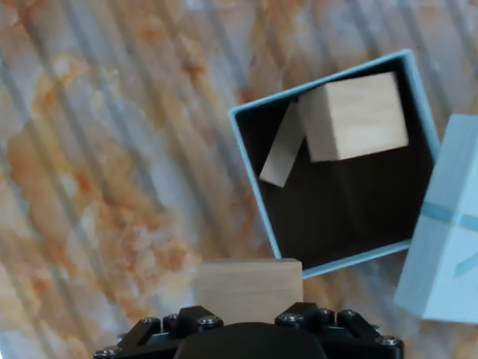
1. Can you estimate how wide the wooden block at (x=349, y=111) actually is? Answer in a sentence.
The breadth of the wooden block at (x=349, y=111) is about 8.0 centimetres.
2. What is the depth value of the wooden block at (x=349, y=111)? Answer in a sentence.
From the lens, the wooden block at (x=349, y=111) is about 35.7 centimetres away.
